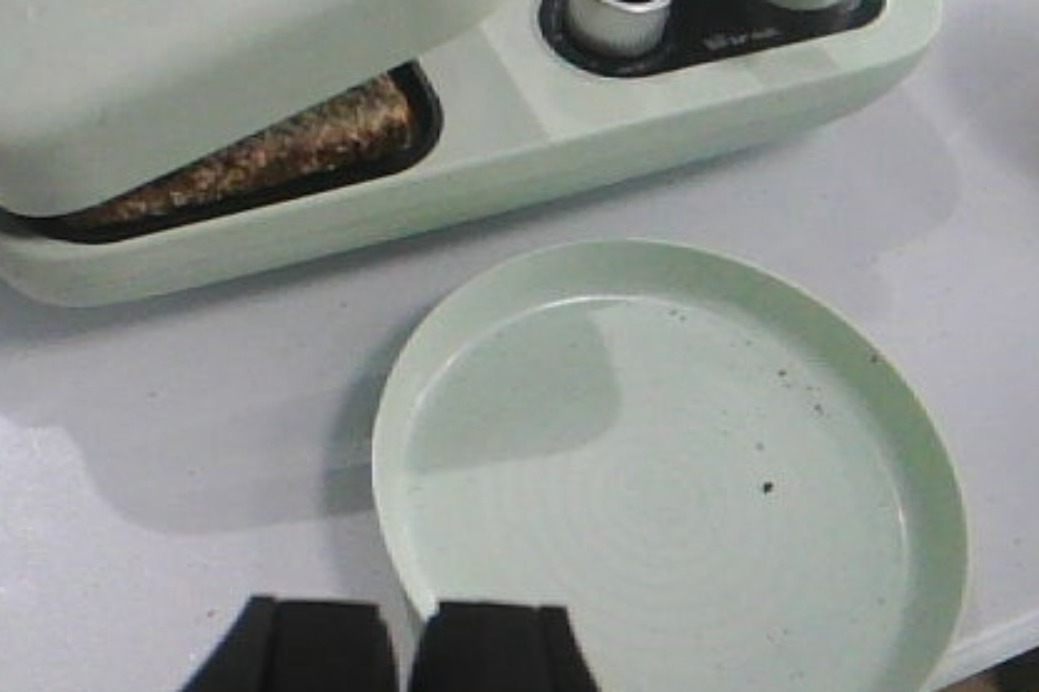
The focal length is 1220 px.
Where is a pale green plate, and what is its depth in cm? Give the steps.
Position in the image: (638, 435)
Edges: (419, 324), (933, 667)
Apparent size = √((933 - 419)² + (667 - 324)²) = 618 px
Actual size ≈ 18.1 cm
Distance = focal length × actual size / apparent size = 1220 × 18.1 / 618 = 35.7 cm
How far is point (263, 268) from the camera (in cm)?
39.0
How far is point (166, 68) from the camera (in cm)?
31.4
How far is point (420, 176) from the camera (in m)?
0.375
